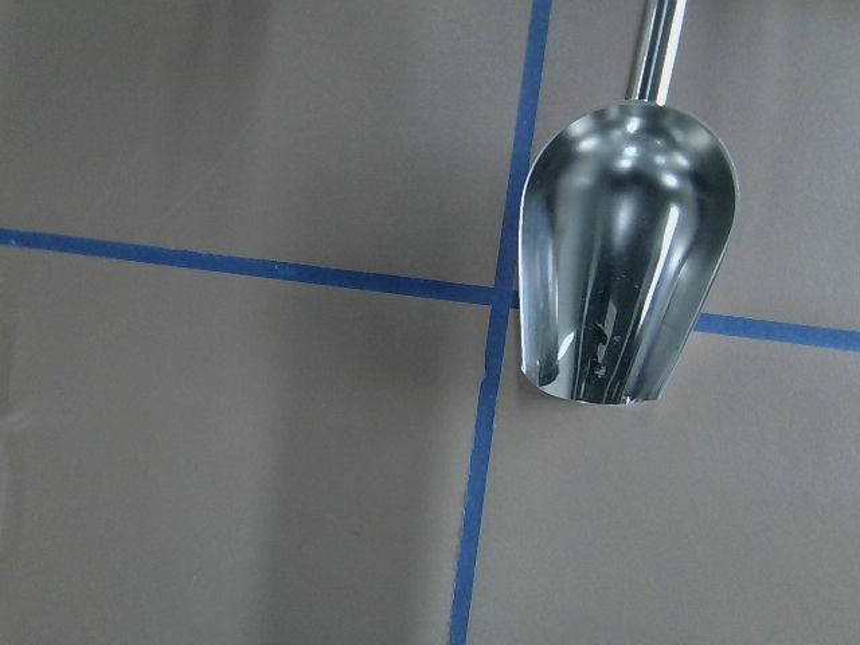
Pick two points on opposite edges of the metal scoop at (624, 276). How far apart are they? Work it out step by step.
Physical size ≈ 17.8 cm
Edge pixels: (619, 403), (633, 61)
Size in the image = √((633 − 619)² + (403 − 61)²) = 342 px
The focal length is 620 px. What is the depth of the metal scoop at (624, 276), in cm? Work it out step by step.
Distance = focal length × physical size ÷ size in the image = 620 × 17.8 ÷ 342 = 32.3 cm
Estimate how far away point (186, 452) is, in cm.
35.4
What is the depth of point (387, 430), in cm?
34.2
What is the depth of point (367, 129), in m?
0.34
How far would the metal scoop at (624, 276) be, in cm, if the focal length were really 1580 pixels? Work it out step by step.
Distance = focal length × physical size ÷ size in the image = 1580 × 17.8 ÷ 342 = 82.2 cm
